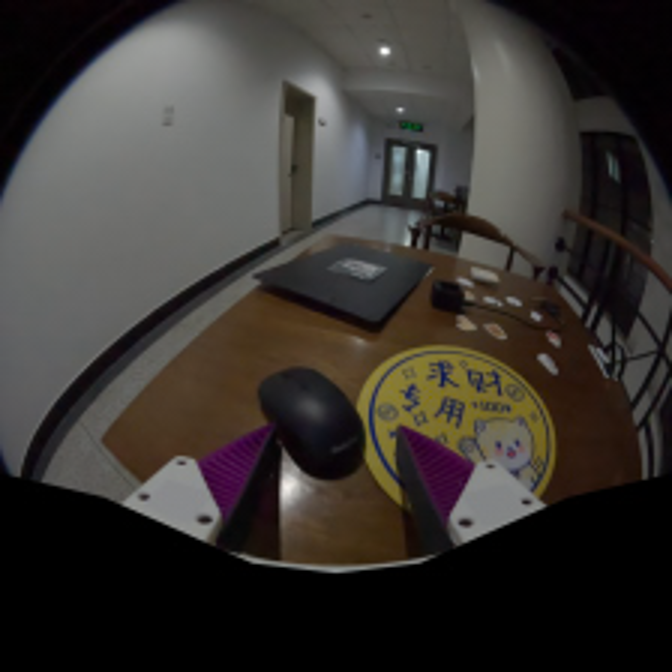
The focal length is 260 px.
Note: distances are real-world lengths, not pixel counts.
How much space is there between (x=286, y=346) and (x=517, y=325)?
0.38 metres

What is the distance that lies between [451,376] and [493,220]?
1619mm

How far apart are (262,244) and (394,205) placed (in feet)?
16.80

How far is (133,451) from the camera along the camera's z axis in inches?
6.46

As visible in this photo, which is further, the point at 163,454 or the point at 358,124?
the point at 358,124

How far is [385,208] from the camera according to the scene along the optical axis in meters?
6.27

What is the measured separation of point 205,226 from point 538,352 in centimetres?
224.7

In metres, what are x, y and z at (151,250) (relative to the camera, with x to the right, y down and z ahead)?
(-1.258, -0.575, 1.383)

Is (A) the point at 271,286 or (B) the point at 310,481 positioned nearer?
(B) the point at 310,481

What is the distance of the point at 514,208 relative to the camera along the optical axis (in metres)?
1.18

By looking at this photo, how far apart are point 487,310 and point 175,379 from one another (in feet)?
1.58

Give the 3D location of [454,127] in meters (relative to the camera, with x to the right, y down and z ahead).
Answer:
(3.057, -5.378, 4.576)

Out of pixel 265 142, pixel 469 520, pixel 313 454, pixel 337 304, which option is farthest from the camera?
pixel 265 142

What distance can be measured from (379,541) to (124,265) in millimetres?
1822

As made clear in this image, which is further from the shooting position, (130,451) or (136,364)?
(136,364)

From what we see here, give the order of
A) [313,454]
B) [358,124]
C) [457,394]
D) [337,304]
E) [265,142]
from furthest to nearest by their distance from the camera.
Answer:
[358,124], [265,142], [337,304], [457,394], [313,454]

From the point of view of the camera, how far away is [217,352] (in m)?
0.29

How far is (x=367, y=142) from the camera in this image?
521.2cm

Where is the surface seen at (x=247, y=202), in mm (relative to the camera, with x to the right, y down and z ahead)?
(-869, -1295, 2229)

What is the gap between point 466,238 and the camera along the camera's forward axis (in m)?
1.71

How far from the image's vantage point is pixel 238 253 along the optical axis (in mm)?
2364

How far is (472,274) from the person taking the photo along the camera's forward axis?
0.52 meters

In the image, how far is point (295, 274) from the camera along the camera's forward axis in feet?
1.44
